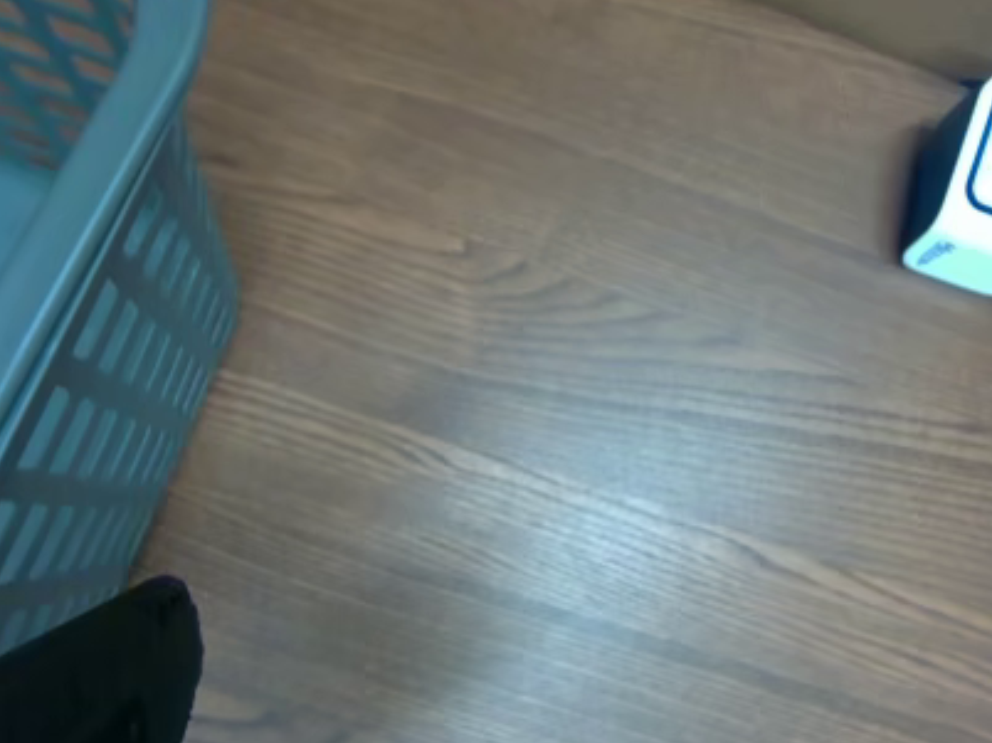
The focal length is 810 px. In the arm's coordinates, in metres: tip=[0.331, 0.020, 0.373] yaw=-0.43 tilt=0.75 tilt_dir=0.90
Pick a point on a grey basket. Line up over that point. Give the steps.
Grey basket: at (23, 277)
Where the gripper would land: (458, 572)
Gap right in the picture ≈ -0.120 m
Gap up in the picture ≈ 0.073 m
Picture right, in the arm's axes = (cos(yaw), sin(yaw)) = (cos(-0.43), sin(-0.43)) = (0.909, -0.417)
Picture up, in the arm's axes = (-sin(yaw), cos(yaw)) = (0.417, 0.909)
Move = gap right × picture right + gap up × picture up = -0.120 × (0.909, -0.417) + 0.073 × (0.417, 0.909) = (-0.079, 0.116) m
Target = tip + move = (0.331, 0.020) + (-0.079, 0.116) = (0.252, 0.136) m
Distance to move = √((-0.079)² + 0.116²) = 0.140 m
Lined up to begin with (within 0.02 m)? 0.140 ≥ 0.02, so no
